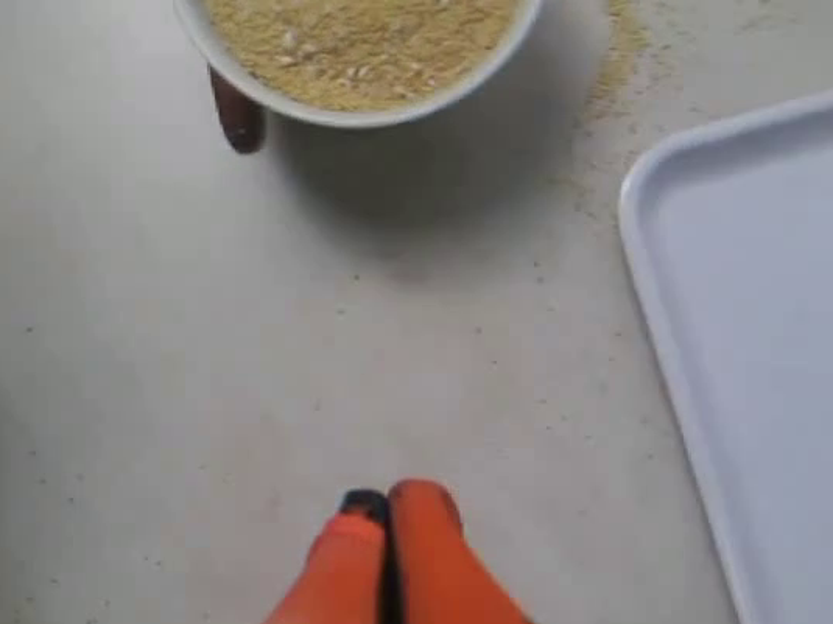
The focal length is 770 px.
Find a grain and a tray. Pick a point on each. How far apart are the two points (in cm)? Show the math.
Grain: pixel (341, 55), depth ≈ 25.4 cm
Tray: pixel (752, 210), depth ≈ 28.2 cm
Offset across the image ≈ 15.6 cm
Depth offset = 28.2 - 25.4 = 2.8 cm
Distance = √(offset across the image² + depth offset²) = √(15.6² + 2.8²) = 15.8 cm
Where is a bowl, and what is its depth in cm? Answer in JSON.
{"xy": [319, 117], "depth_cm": 24.0}
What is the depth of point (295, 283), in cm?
29.4
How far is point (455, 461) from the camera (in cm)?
28.2
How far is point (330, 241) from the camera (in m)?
0.29
